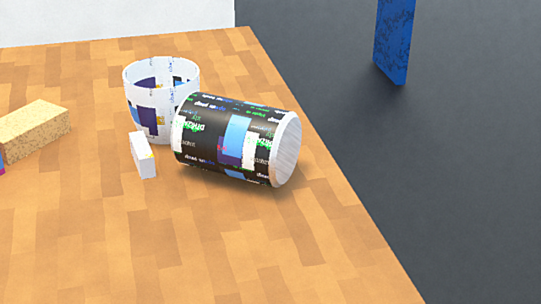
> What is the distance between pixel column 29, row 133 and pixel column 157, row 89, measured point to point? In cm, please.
14.3
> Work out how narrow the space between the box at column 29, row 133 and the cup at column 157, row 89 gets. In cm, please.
6.7
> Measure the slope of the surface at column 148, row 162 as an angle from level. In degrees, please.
89
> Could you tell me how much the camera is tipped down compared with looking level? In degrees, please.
32
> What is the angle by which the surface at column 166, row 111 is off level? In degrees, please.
85
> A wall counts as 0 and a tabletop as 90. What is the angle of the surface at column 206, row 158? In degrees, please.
9
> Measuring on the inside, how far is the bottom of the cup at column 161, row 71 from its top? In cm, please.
6.5
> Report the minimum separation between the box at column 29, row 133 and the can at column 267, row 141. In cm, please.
14.5
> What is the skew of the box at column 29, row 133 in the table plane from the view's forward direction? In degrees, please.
32
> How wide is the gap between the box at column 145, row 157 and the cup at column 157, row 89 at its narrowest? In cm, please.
0.8
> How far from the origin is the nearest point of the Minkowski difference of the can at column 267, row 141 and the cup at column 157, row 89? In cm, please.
1.3
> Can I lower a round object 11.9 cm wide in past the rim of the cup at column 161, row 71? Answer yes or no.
No
